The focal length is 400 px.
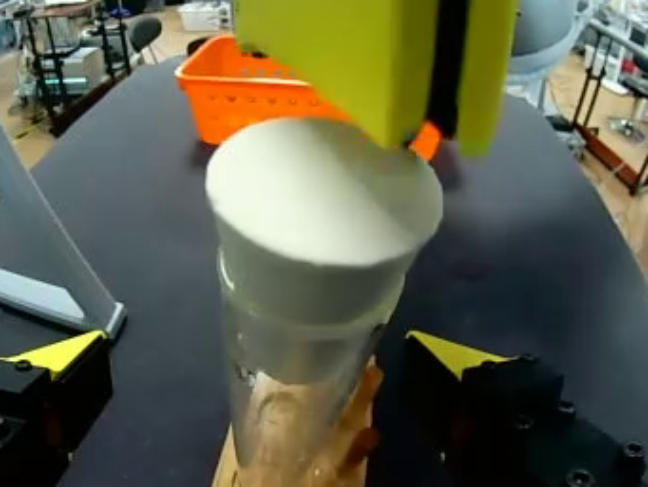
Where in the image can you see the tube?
(282, 381)

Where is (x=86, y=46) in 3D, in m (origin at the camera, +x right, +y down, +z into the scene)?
(-1.596, -1.330, 2.165)

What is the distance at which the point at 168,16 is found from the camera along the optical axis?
12.154 feet

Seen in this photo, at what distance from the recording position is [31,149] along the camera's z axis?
1.717 metres

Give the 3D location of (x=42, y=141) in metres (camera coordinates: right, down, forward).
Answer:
(-1.537, -0.530, 1.778)

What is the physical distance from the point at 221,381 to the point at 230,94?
273 mm

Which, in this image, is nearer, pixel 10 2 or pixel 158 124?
pixel 158 124

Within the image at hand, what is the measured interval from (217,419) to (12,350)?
16.4cm

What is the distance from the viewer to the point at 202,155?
417 millimetres

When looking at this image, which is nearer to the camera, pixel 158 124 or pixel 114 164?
pixel 114 164

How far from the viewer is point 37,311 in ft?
0.804

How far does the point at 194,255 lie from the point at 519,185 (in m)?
0.353

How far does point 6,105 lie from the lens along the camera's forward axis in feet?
6.835

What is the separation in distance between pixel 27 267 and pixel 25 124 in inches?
93.23

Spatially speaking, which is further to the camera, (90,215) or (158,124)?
(158,124)

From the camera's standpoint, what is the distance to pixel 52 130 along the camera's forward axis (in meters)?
1.799

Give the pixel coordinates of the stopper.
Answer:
(320, 217)

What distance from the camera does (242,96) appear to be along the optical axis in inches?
14.73

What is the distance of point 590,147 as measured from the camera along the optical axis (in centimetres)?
206.3
